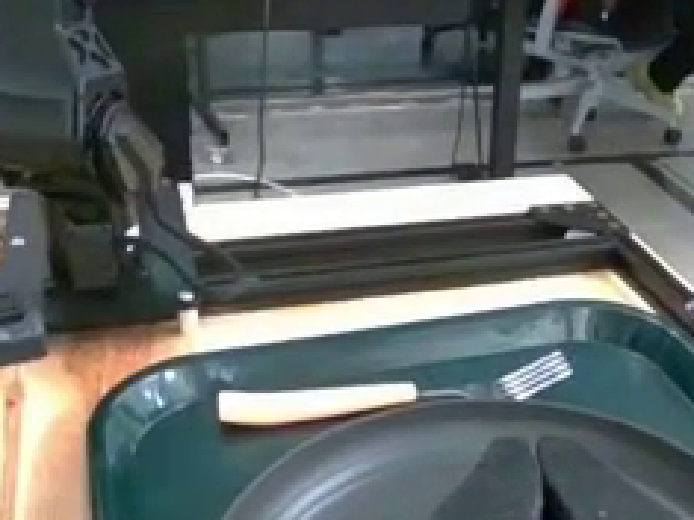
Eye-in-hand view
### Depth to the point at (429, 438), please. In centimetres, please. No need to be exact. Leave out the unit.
47

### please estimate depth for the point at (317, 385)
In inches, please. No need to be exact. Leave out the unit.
22

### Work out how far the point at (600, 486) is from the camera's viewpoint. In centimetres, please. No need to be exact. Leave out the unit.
9

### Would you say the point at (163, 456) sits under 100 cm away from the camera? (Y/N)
Y

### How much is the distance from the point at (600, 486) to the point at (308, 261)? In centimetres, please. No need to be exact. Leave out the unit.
60

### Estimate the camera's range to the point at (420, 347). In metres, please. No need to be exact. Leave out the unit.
0.59

